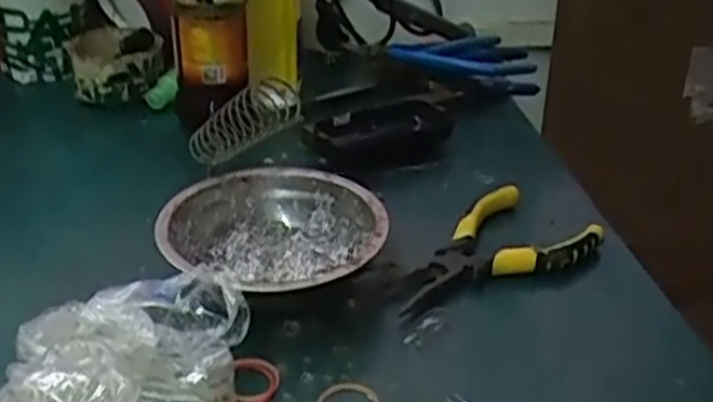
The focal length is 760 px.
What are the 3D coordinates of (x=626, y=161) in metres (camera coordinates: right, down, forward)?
(0.250, -0.037, 0.707)

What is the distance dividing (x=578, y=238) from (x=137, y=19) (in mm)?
474

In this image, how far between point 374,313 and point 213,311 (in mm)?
99

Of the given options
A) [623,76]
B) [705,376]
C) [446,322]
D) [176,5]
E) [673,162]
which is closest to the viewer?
[705,376]

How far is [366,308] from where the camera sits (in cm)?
42.7

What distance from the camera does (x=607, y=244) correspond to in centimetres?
45.0

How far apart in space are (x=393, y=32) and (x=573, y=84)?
0.539 ft

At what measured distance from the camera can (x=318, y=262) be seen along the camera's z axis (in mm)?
434

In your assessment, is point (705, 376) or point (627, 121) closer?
point (705, 376)

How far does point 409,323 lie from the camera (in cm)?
41.3

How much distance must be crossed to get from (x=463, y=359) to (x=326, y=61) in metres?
0.39

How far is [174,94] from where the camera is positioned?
0.62 metres

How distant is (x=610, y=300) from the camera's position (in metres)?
0.42

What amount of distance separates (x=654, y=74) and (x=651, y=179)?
0.27 metres

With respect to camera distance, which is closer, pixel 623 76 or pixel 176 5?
pixel 623 76

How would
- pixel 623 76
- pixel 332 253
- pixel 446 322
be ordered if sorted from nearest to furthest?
pixel 446 322 → pixel 332 253 → pixel 623 76

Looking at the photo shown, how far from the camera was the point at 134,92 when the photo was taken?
0.63 metres

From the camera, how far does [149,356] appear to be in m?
0.35

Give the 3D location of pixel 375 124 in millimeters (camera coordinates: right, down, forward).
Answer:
(14, -58, 577)

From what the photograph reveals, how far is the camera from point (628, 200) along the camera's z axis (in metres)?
0.78

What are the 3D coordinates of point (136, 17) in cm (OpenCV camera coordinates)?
(-20.6, -17.2, 71.6)

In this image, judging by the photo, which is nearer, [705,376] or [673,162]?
[705,376]

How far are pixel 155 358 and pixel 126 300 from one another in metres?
0.03
